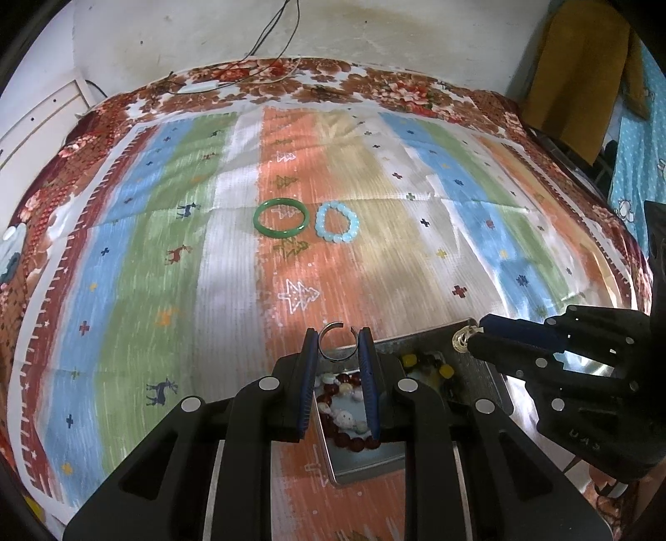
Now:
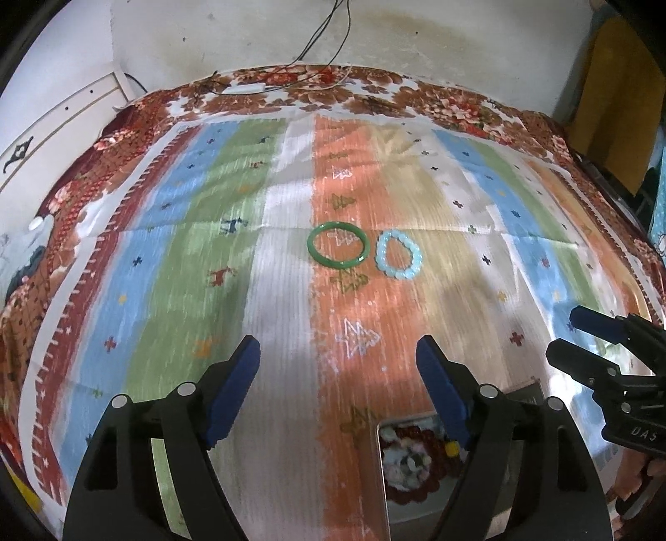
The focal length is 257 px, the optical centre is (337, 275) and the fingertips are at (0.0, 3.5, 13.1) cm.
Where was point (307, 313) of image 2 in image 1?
[253, 278]
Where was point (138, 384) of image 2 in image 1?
[110, 357]
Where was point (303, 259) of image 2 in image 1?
[250, 233]
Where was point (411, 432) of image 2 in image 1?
[355, 378]
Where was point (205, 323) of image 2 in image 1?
[165, 296]
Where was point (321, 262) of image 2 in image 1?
[265, 234]
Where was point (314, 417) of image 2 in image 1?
[263, 368]
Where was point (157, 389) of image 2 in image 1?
[126, 358]
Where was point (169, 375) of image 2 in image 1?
[135, 344]
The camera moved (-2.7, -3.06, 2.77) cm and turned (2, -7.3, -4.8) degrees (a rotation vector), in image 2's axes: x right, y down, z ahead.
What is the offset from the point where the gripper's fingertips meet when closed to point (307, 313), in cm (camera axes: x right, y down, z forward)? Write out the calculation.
Same point in image 1: (253, 278)
Lens distortion: small
With the camera's turn undone = (253, 278) rotated by (-2, 7.3, 4.8) degrees = (288, 281)
Disparity in y = 281 - 313 = -32 px
Pixels from centre = 281 - 275 = 6 px
Depth = (focal length * move down - pixels from centre * move ahead) / disparity = (257 * (-3.06) - 6 * 2.77) / (-32) = (-786.42 - 16.62) / (-32) = -803.04 / (-32) = 25.1 cm
Right of the camera = (x - centre x) * depth / focal length = (307 - 337) * 25.1 / 257 = -2.9 cm
Down from the camera = (y - centre y) * depth / focal length = (313 - 275) * 25.1 / 257 = 3.7 cm
Offset = (right, down, depth) - fingertips = (-2.9, 3.7, 25.1) - (0.0, 3.5, 13.1) = (-2.9, 0.2, 12.0) cm
Between the fingers? no
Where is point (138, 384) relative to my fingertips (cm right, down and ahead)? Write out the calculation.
Same point in image 1: (110, 357)
Lens distortion: too large to triangulate
Depth by eye: about 17.2 cm
Right of the camera: about -19.0 cm
Down from the camera: about 10.5 cm
Offset = (right, down, depth) - fingertips = (-19.0, 10.5, 17.2) - (0.0, 3.5, 13.1) = (-19.0, 7.0, 4.1) cm
Between the fingers? no
